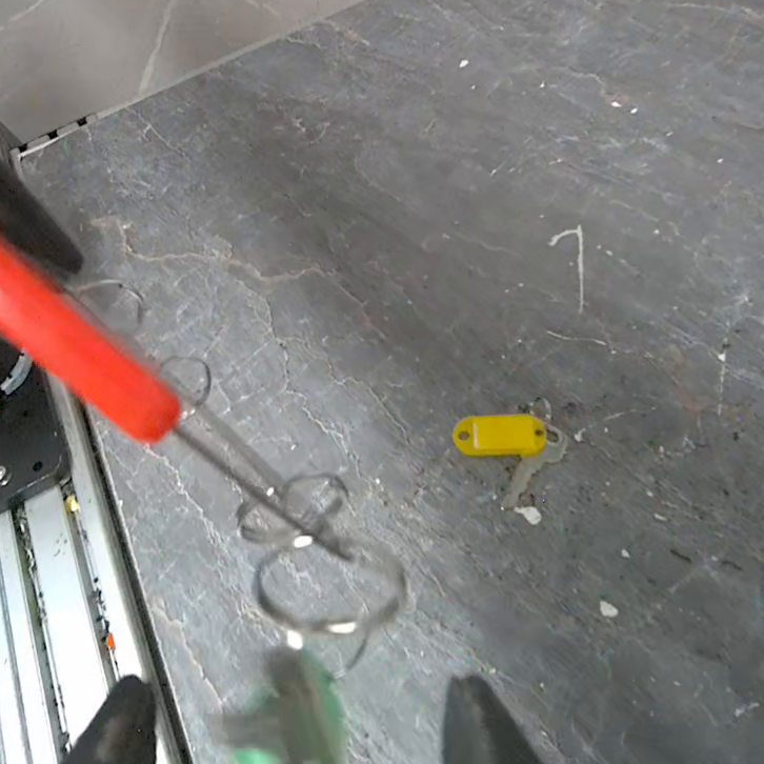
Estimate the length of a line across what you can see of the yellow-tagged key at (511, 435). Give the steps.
Real span ~ 5.0 cm
Edges: (453, 435), (547, 435)
Apparent span = 547 - 453 = 94 px
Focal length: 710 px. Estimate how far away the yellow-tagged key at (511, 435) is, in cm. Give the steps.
Depth = focal length * real span / apparent span = 710 * 5.0 / 94 = 37.8 cm
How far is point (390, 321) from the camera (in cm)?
44.7
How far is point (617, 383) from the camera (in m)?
0.393
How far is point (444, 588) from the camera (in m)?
0.342
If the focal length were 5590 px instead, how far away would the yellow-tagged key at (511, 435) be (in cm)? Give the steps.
Depth = focal length * real span / apparent span = 5590 * 5.0 / 94 = 297.3 cm
